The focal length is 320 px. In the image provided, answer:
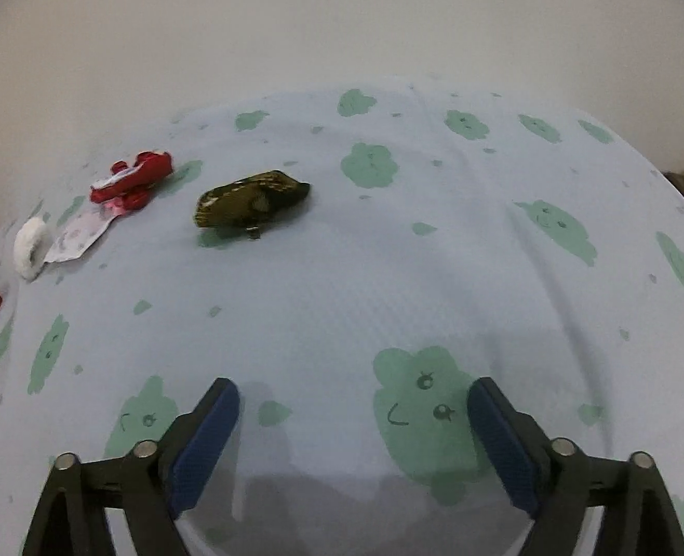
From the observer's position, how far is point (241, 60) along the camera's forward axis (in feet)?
1.128

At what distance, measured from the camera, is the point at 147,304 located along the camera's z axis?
0.549ft

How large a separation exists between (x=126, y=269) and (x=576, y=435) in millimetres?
278

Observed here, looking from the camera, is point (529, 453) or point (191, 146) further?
point (191, 146)

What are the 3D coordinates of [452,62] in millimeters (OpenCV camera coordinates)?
(145, -294, 344)

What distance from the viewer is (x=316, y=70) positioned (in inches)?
14.27

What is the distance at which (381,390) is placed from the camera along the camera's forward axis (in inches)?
4.68

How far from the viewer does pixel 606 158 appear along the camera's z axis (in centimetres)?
23.3

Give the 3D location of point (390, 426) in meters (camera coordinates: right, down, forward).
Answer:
(0.018, 0.055, 0.109)

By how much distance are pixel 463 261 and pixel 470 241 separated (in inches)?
0.68

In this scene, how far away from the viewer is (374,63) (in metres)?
0.354

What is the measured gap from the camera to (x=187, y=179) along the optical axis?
0.269 metres

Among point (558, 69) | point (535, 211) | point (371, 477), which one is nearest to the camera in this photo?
point (371, 477)

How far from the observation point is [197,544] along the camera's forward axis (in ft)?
0.266

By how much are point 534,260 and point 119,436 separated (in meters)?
0.233

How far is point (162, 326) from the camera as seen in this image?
15.4 centimetres

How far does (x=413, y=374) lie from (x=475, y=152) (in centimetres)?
20.3

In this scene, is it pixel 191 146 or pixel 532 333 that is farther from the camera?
pixel 191 146

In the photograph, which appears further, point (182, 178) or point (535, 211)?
point (182, 178)

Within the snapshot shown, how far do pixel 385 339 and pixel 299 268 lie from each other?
62 millimetres

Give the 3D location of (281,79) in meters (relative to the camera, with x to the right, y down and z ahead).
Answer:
(-0.084, -0.270, 0.371)

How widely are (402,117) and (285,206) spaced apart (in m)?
0.186

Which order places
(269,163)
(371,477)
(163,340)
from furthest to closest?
(269,163), (163,340), (371,477)
